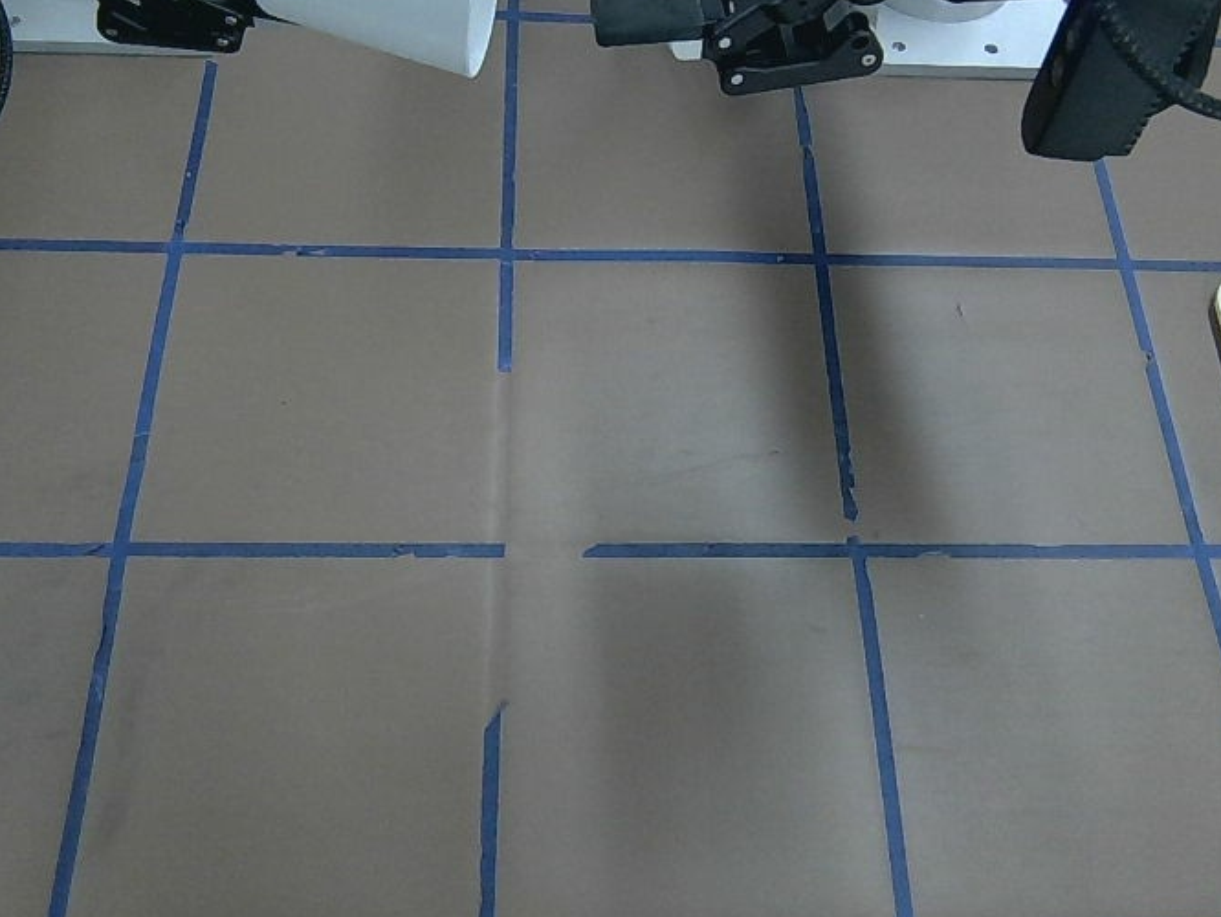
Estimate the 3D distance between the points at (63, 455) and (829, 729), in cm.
54.1
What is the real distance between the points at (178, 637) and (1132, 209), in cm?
78.4
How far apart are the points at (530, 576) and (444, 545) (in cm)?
6.2
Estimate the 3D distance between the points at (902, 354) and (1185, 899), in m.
0.393
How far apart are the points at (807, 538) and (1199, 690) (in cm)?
26.8
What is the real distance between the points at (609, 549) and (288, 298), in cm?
30.5
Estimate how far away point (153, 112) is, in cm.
102.4
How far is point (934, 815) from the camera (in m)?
0.777
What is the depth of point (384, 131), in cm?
102.6
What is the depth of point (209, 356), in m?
0.913
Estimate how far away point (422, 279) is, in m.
0.949
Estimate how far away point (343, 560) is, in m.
0.840
